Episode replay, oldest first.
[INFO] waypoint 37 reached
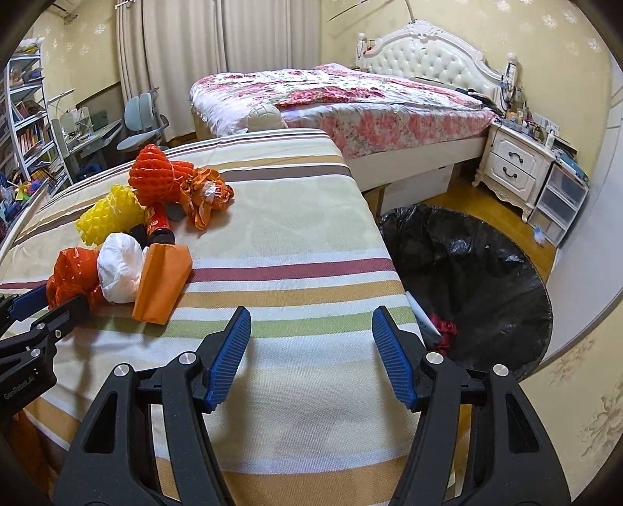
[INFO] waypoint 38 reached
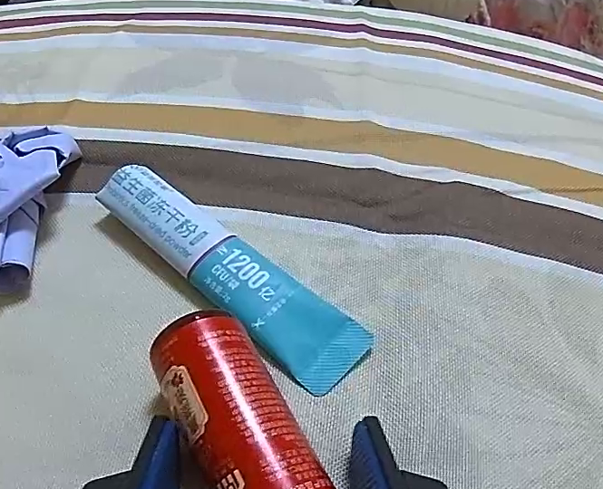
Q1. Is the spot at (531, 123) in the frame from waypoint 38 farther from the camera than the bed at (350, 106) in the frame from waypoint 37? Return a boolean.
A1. False

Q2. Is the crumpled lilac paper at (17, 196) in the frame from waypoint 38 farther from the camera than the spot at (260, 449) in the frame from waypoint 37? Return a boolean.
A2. True

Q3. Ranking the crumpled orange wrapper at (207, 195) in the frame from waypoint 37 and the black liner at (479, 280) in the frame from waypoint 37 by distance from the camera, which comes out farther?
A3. The black liner

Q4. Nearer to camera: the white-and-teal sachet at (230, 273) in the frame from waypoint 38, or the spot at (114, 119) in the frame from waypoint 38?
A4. The white-and-teal sachet at (230, 273) in the frame from waypoint 38

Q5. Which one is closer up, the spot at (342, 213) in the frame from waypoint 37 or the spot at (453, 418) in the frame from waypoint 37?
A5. The spot at (453, 418) in the frame from waypoint 37

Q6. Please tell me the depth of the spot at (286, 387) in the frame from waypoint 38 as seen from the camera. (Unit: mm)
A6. Roughly 133mm

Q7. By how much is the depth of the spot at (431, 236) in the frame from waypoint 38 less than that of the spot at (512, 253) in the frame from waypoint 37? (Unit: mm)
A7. 107mm

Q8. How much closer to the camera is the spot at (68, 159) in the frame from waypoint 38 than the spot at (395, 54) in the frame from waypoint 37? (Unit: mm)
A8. 1590mm

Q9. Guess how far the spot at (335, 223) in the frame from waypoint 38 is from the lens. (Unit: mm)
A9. Roughly 175mm

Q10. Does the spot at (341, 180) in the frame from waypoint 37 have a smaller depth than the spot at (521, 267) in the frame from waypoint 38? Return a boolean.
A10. False

